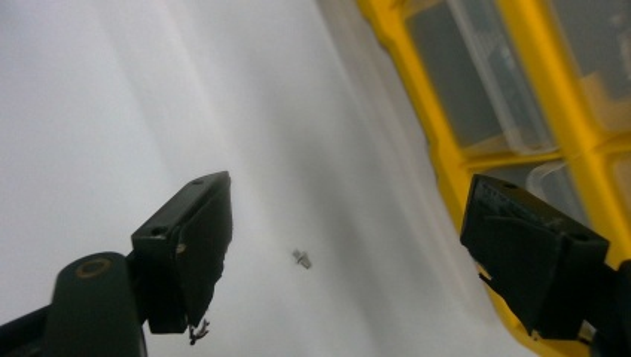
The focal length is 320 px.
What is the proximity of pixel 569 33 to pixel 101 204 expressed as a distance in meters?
0.277

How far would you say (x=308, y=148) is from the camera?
0.787 feet

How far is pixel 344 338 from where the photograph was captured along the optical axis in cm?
23.9

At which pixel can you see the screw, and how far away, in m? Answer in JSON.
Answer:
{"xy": [301, 258], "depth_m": 0.237}

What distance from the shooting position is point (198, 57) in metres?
0.231

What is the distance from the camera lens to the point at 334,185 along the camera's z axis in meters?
0.241

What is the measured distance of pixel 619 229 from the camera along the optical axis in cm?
13.7

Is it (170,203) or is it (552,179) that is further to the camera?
(552,179)

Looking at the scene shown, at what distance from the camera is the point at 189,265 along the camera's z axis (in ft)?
0.235

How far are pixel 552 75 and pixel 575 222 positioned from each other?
0.096 metres

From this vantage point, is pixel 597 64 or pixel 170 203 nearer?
pixel 170 203

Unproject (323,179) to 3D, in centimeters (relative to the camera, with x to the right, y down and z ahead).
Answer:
(0.6, 0.1, 24.0)

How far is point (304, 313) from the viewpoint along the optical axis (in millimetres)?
236

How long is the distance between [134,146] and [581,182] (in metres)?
0.258

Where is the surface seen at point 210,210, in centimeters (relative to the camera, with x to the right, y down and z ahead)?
(-2.7, 0.8, 8.2)

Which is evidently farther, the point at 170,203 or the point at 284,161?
the point at 284,161

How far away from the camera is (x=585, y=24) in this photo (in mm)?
128

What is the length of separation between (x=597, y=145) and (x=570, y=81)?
29 mm
